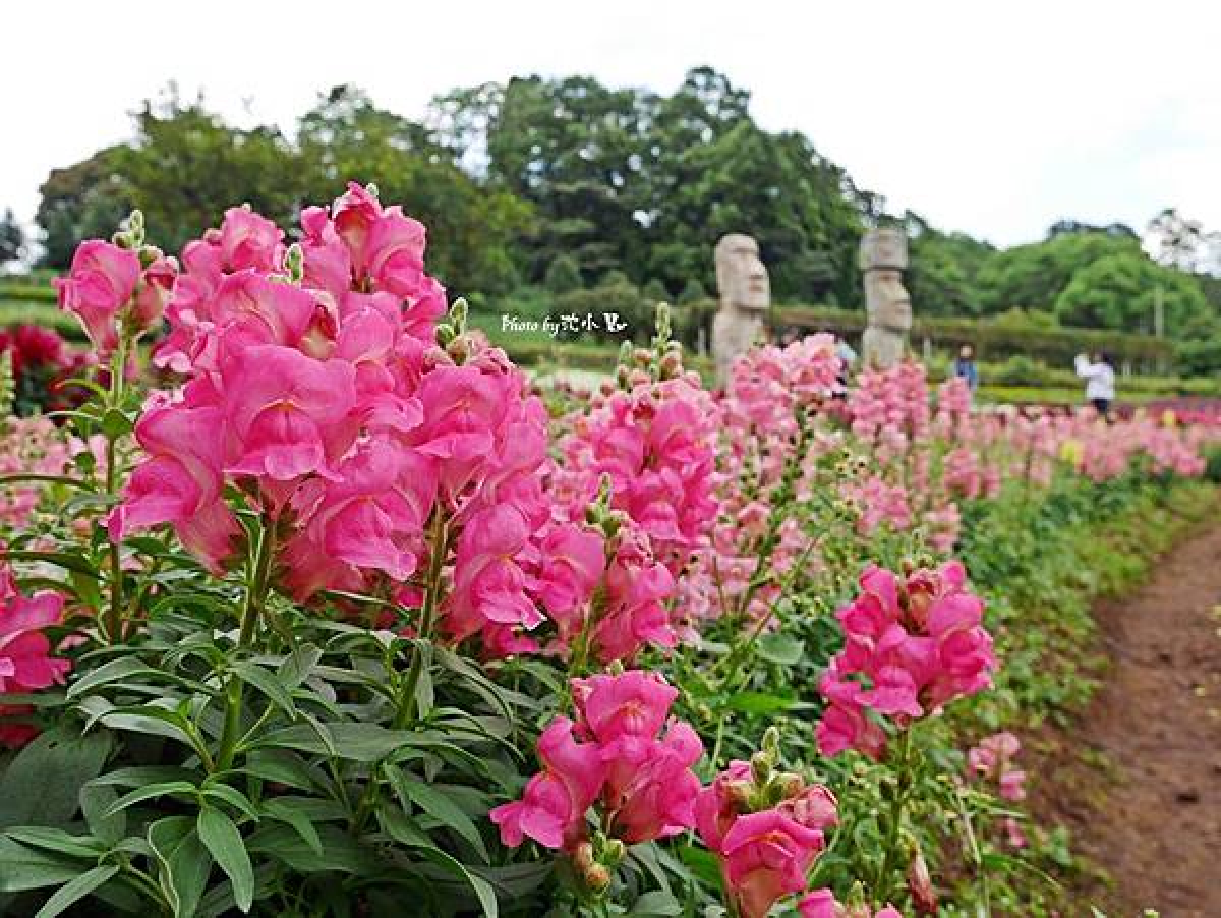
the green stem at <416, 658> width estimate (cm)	0.7
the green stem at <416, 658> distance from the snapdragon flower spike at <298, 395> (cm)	11.8
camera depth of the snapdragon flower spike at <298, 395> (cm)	67.0
